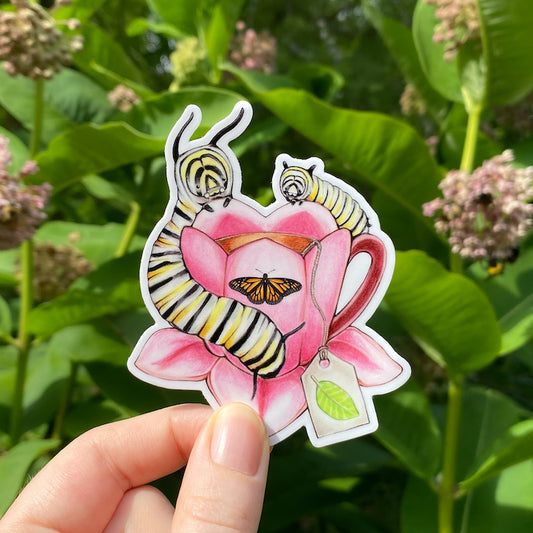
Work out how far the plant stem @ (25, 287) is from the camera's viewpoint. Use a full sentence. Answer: The distance between the lens and the plant stem @ (25, 287) is 60.1 centimeters.
